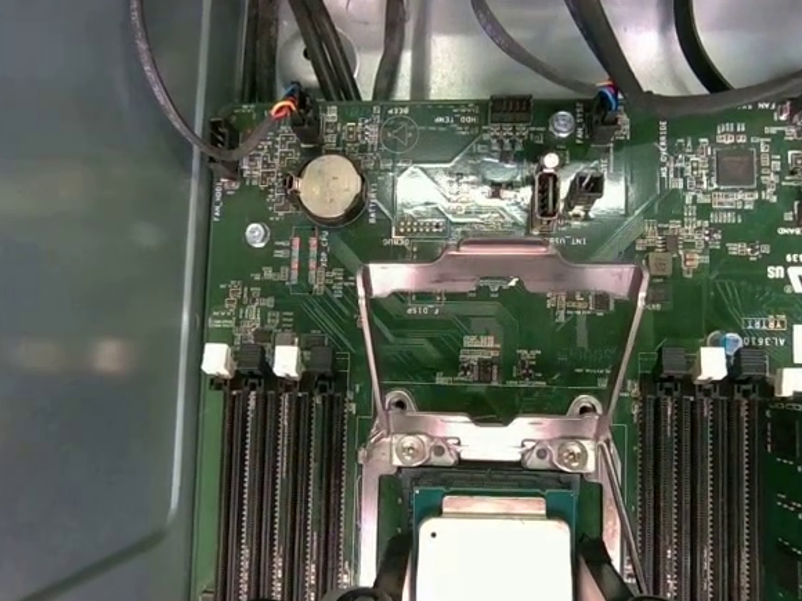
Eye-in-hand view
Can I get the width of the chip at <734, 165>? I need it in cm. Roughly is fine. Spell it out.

One centimetre.

